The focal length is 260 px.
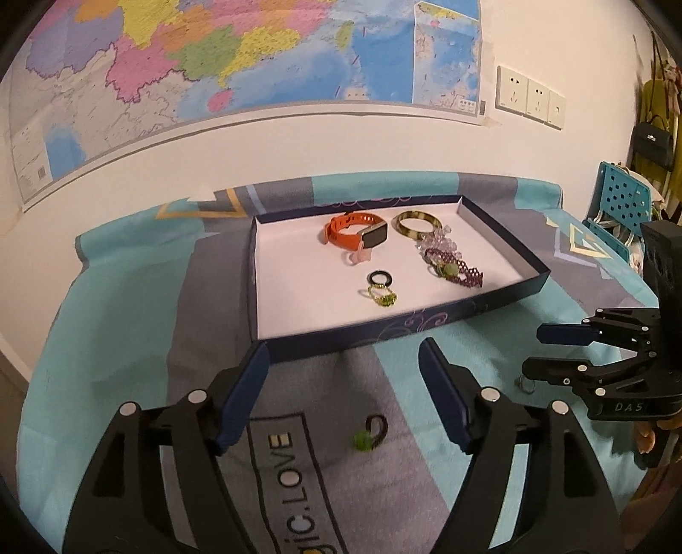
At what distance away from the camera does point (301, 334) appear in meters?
0.17

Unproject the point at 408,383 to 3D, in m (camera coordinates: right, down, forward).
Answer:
(0.047, 0.077, 0.171)

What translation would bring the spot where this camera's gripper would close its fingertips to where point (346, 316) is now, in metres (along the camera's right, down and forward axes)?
(0.003, 0.000, 0.088)

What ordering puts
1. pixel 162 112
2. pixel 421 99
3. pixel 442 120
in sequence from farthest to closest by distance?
pixel 442 120 → pixel 421 99 → pixel 162 112

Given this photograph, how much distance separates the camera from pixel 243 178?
34.2cm

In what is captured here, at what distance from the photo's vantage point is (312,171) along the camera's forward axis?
36.5cm

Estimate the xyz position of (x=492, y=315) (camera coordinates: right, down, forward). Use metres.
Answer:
(0.142, 0.038, 0.217)

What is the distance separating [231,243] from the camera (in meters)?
0.30

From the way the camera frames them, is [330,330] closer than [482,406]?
No

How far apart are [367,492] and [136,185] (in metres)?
0.46

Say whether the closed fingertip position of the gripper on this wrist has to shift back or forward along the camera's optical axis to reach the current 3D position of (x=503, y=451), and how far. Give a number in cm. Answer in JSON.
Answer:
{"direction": "back", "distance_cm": 8.3}

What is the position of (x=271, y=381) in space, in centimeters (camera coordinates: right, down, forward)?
(-5.1, 7.6, 17.2)

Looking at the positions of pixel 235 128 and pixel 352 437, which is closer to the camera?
pixel 352 437

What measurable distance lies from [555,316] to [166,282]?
0.43 metres

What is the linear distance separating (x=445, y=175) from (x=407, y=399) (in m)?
0.38

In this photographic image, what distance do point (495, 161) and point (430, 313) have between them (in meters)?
0.41

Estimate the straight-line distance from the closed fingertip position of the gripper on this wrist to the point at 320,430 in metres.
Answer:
0.07

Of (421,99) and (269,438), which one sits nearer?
(269,438)

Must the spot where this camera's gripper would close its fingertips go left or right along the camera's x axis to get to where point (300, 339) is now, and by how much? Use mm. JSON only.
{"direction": "left", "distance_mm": 28}

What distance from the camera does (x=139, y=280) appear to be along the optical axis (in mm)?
252

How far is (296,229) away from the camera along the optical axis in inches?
12.49

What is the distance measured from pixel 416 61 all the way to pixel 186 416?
0.46m

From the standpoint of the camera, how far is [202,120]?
0.901 ft

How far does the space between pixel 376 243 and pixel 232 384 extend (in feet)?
0.78

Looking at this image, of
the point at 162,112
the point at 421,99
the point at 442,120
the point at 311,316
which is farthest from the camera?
the point at 442,120

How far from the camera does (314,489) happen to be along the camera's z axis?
11.4cm

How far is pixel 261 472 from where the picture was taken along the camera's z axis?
120 millimetres
